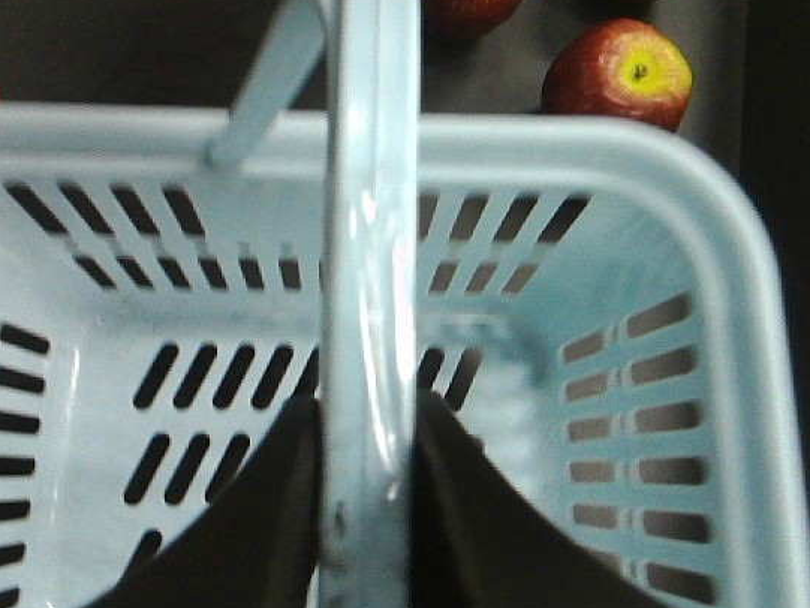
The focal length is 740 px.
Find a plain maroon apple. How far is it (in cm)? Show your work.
Location: (622, 69)
Endpoints: (555, 60), (693, 81)
Apparent size = sqrt((693 - 555)^2 + (81 - 60)^2) = 140 px
Real size: about 7.1 cm
Distance from the camera = focal length * real size / apparent size = 740 * 7.1 / 140 = 37.5 cm
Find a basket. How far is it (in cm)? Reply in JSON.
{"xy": [126, 283], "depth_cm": 32.4}
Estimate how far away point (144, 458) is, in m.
0.329
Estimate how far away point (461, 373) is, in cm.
34.2
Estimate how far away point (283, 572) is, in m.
0.071
